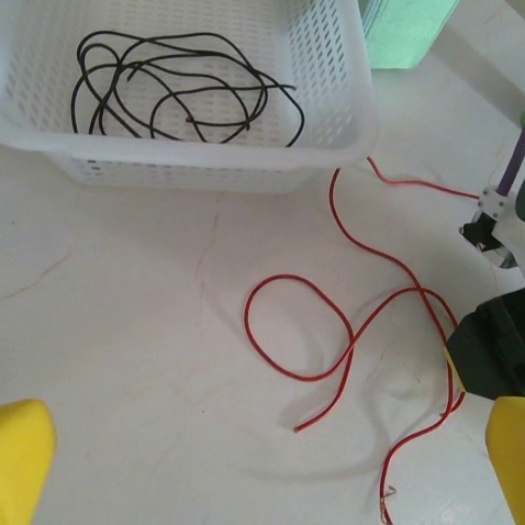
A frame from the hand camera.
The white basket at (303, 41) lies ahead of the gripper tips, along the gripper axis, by 39.9 centimeters.
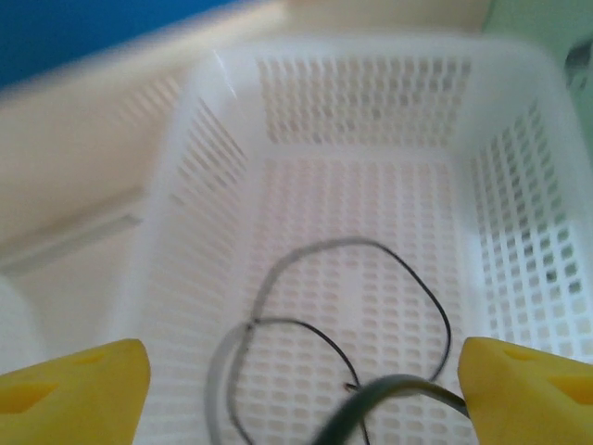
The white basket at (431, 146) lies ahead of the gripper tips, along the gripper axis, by 25.8 centimeters.
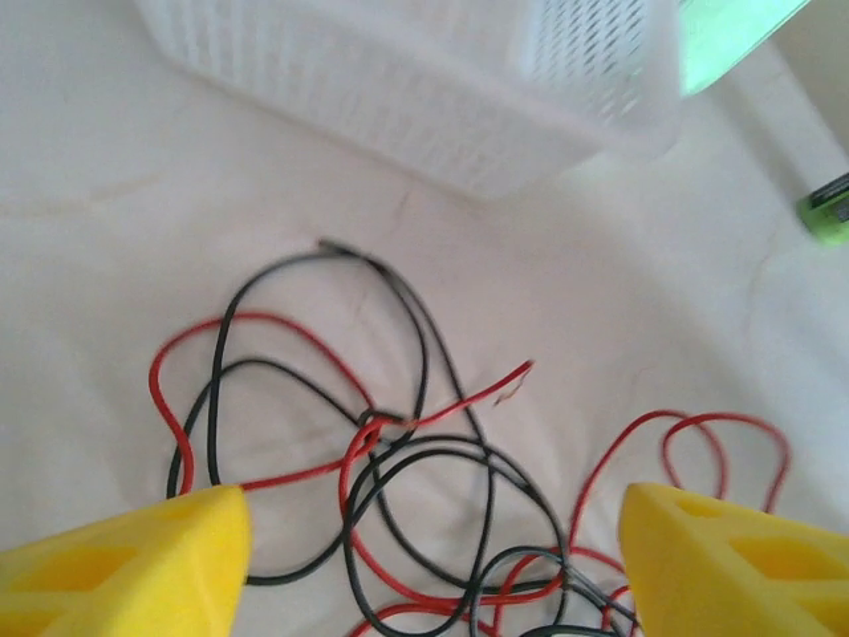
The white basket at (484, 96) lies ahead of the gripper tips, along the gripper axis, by 15.4 centimeters.
